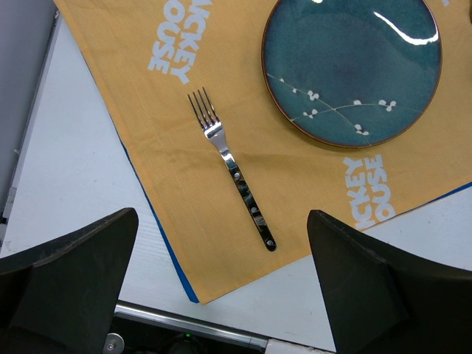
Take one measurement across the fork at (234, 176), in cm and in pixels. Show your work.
Actual size ≈ 20.2 cm
Opposite edges: (199, 99), (268, 249)
Apparent size = √((268 − 199)² + (249 − 99)²) = 165 px
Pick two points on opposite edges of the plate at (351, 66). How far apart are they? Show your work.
Actual size ≈ 20.9 cm
Opposite edges: (264, 73), (439, 73)
Apparent size = 439 − 264 = 175 px
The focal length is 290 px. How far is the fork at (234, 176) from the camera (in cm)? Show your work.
Distance from the camera = focal length × actual size / apparent size = 290 × 20.2 / 165 = 35.5 cm
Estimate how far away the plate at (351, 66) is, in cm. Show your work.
Distance from the camera = focal length × actual size / apparent size = 290 × 20.9 / 175 = 34.6 cm
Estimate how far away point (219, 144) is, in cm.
35.0
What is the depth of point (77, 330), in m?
0.093
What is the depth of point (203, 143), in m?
0.350
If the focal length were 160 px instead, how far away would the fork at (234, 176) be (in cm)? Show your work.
Distance from the camera = focal length × actual size / apparent size = 160 × 20.2 / 165 = 19.6 cm
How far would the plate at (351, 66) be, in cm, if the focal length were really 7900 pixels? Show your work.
Distance from the camera = focal length × actual size / apparent size = 7900 × 20.9 / 175 = 943.5 cm
